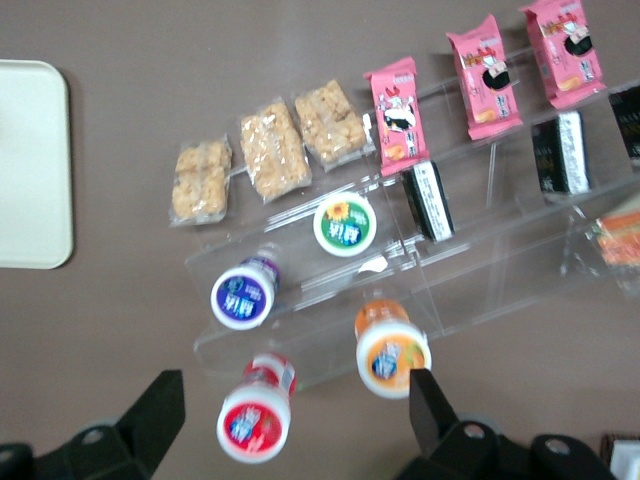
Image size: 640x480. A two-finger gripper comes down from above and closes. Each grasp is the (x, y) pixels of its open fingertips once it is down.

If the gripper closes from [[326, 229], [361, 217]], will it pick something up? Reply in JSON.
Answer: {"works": false, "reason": "too_narrow"}

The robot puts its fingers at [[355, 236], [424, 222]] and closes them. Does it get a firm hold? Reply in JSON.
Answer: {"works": false, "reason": "finger_hits_object"}

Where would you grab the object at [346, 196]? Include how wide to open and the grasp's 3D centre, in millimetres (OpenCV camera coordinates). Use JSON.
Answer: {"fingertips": [[306, 238], [380, 207]], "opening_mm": 75, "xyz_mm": [18, -16, 362]}

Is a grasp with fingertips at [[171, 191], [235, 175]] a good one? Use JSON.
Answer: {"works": true}

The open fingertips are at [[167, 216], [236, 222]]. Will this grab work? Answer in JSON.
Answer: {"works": true}

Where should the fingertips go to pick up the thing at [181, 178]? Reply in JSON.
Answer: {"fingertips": [[170, 182], [237, 179]]}

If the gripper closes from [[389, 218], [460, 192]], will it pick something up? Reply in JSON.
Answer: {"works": true}

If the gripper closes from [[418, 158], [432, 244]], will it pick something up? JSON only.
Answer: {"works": true}

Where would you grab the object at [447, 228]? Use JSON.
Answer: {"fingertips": [[399, 209], [448, 194]]}

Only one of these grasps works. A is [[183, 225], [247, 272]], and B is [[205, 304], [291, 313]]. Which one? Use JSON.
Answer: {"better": "B", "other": "finger_hits_object"}

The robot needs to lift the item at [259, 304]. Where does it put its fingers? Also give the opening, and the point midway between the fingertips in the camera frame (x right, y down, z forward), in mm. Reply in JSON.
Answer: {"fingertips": [[219, 264], [278, 318]], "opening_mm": 77, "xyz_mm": [-73, 49, 374]}

